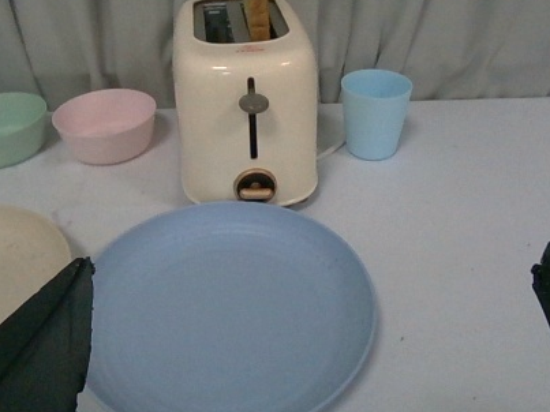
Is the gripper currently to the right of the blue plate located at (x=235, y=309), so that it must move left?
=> Yes
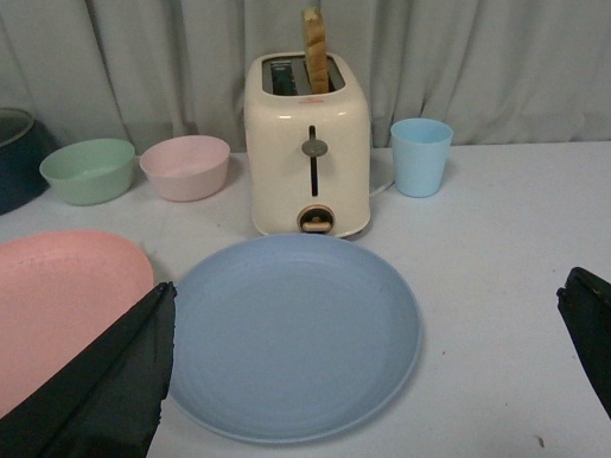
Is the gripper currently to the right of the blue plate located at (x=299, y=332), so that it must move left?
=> Yes
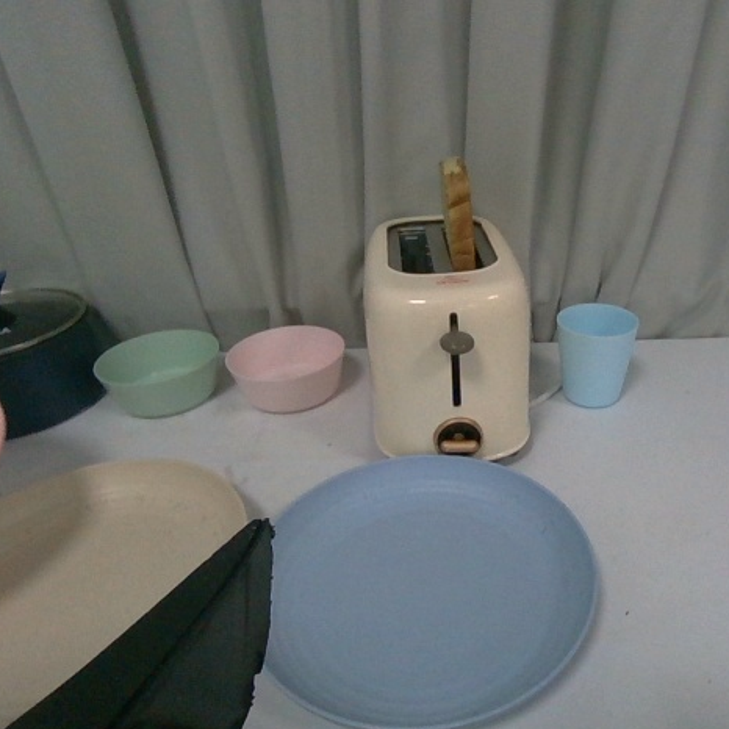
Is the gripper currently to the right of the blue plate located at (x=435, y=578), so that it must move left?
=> Yes
